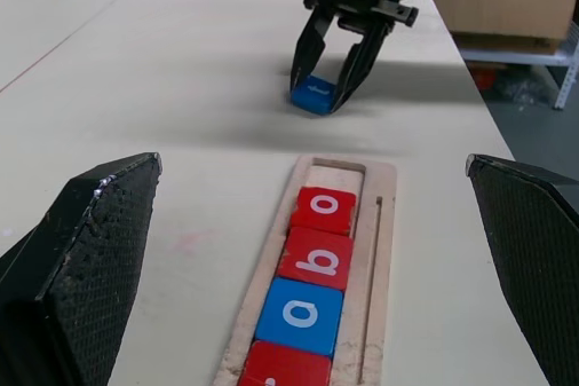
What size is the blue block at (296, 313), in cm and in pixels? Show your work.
True span ~ 3.1 cm
Edge pixels: (264, 306), (337, 324)
Span in the image = sqrt((337 - 264)**2 + (324 - 306)**2) = 75 px
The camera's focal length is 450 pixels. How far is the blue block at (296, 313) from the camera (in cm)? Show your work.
Depth = focal length * true span / span in the image = 450 * 3.1 / 75 = 18.6 cm
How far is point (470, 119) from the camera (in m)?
0.340
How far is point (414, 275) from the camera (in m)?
0.221
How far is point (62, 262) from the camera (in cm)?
6.1
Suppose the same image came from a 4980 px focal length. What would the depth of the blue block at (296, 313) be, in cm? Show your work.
Depth = focal length * true span / span in the image = 4980 * 3.1 / 75 = 205.8 cm
